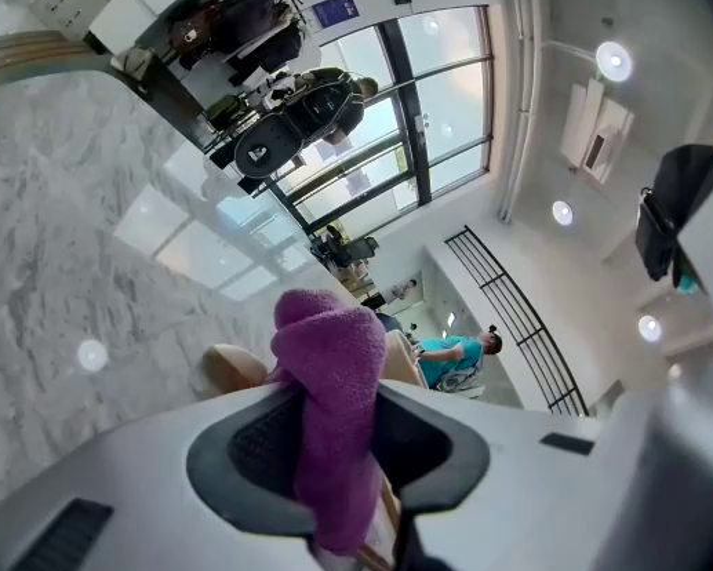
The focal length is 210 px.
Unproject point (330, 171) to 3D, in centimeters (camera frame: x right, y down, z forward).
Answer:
(-40.5, -188.2, 313.4)

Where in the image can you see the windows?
(446, 93)

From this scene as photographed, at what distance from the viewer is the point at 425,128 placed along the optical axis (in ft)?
9.815

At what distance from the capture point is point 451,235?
5.363 metres

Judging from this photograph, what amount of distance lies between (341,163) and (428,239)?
303.6cm

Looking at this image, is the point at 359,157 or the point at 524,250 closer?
the point at 359,157

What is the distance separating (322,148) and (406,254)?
3.343 meters

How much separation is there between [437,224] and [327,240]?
2861 millimetres

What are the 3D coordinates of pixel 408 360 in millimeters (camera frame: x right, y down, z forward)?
(83, 118, 315)

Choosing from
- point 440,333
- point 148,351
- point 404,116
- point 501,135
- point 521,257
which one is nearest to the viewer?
point 148,351

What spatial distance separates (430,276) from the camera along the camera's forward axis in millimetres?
6177

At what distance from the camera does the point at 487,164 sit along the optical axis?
423.5cm

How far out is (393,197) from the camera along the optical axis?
4165 mm

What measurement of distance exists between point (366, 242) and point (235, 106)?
113.59 inches

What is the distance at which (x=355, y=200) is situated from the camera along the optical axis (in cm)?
379.6

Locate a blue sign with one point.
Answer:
(338, 13)

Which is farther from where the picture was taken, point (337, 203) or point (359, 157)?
point (337, 203)

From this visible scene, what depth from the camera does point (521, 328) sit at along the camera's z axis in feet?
13.171

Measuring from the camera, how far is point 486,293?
4581 mm
